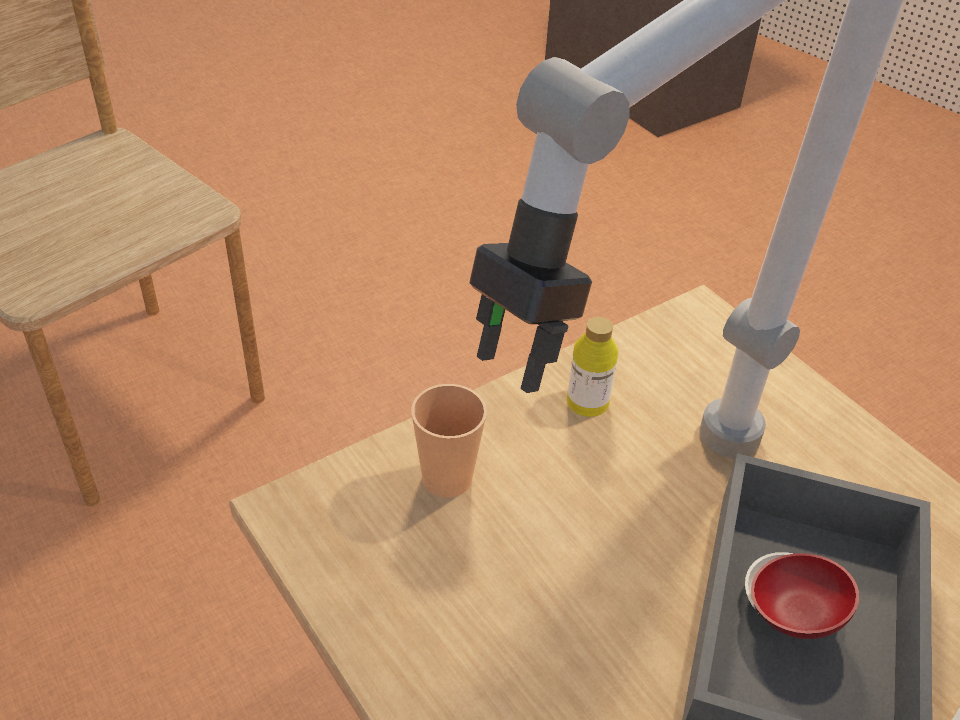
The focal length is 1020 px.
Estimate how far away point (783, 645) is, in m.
1.009
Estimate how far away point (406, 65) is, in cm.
316.2
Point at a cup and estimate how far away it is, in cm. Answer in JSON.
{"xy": [448, 453], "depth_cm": 106.8}
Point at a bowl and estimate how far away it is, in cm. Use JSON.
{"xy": [805, 595], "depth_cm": 102.5}
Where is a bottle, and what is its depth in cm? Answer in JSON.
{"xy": [593, 369], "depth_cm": 117.7}
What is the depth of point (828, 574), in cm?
102.3
